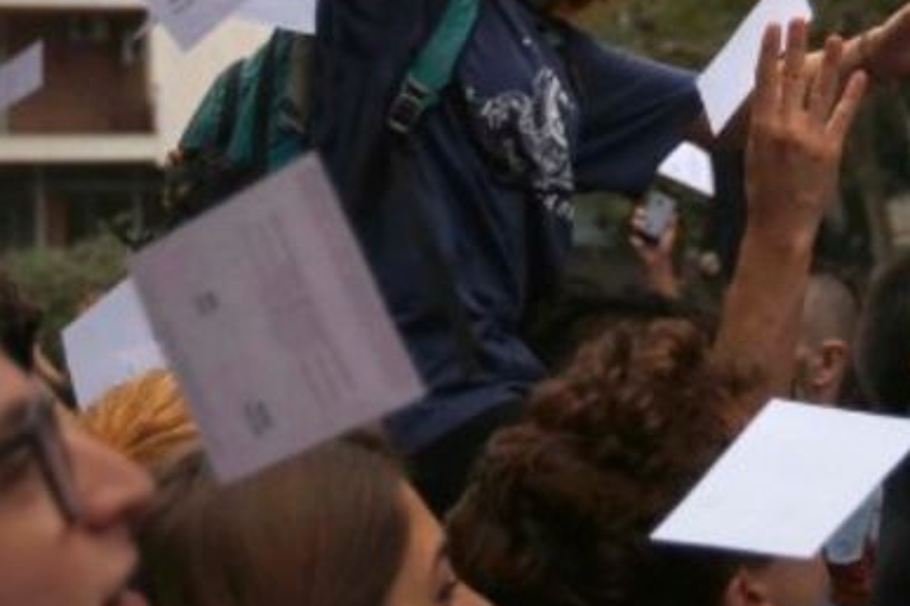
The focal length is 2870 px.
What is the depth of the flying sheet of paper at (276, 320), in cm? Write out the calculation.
Opposite edges: (214, 205), (324, 444)
Physical size: about 16.3 cm
Size in the image = sqrt((324 - 214)^2 + (444 - 205)^2) = 263 px
Depth = focal length * physical size / size in the image = 2870 * 16.3 / 263 = 177.9 cm
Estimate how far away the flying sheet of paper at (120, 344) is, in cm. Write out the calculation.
Opposite edges: (65, 368), (150, 324)
Physical size: about 10.4 cm
Size in the image = sqrt((150 - 65)^2 + (368 - 324)^2) = 96 px
Depth = focal length * physical size / size in the image = 2870 * 10.4 / 96 = 310.9 cm
